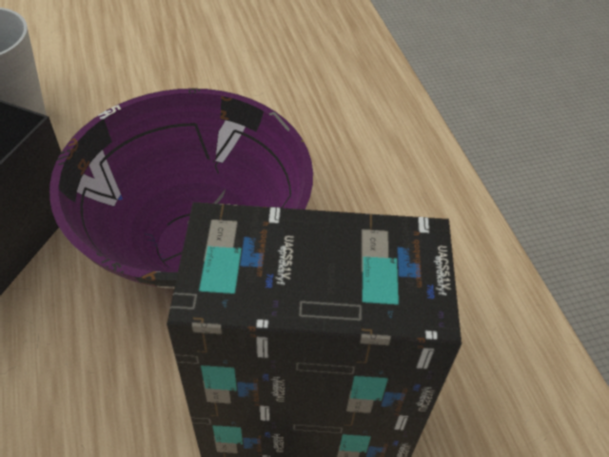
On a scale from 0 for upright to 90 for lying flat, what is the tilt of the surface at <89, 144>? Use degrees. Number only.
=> 19
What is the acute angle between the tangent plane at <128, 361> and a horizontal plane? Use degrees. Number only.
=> 0
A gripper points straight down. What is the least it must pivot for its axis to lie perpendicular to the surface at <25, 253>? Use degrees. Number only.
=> 90
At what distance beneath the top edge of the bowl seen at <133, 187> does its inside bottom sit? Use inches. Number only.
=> 2.7
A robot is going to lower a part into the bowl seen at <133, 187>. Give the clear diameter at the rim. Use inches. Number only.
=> 5.6
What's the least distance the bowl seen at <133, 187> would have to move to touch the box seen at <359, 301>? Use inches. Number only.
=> 1.0
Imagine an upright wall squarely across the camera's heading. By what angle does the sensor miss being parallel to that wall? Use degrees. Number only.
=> 51
